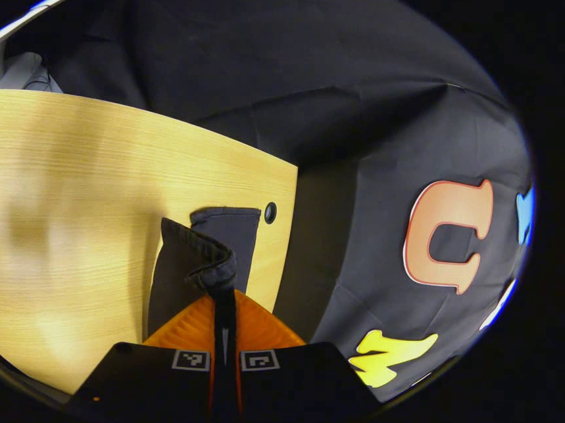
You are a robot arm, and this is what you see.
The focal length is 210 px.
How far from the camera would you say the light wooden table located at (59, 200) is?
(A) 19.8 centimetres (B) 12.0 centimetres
B
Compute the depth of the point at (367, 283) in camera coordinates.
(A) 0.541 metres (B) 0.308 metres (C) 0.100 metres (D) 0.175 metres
A
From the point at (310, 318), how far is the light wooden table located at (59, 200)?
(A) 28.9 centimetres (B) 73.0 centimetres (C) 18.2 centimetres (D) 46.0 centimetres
B
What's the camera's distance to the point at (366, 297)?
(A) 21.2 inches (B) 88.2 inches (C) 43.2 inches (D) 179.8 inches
A
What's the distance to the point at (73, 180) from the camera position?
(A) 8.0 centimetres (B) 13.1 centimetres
B
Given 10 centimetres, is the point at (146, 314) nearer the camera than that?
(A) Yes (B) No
B
